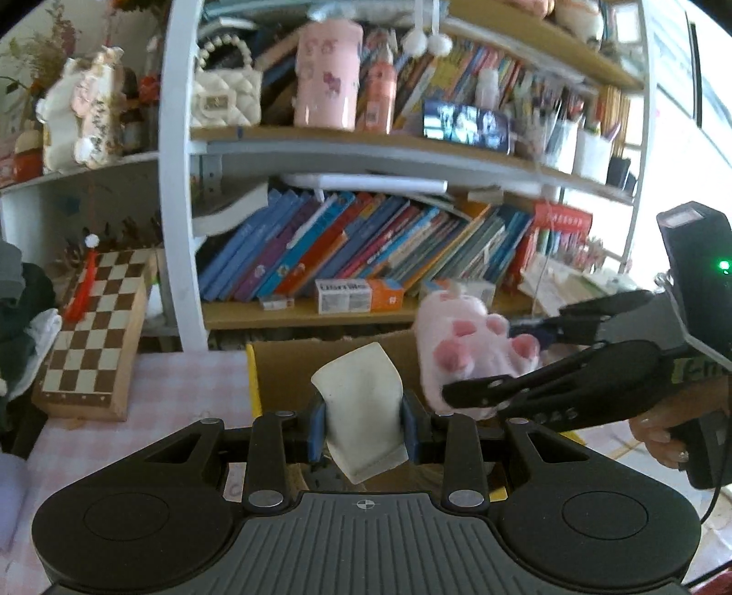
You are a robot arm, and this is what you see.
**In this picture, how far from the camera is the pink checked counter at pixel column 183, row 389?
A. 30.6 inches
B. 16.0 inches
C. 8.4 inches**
B

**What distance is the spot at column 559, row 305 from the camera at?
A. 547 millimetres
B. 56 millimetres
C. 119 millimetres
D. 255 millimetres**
A

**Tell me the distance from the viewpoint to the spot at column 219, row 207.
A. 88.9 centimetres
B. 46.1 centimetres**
B

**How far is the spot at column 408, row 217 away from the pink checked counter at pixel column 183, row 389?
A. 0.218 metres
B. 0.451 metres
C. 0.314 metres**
B

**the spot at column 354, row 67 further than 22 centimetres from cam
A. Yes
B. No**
A

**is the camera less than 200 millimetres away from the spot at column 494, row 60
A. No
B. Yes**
A

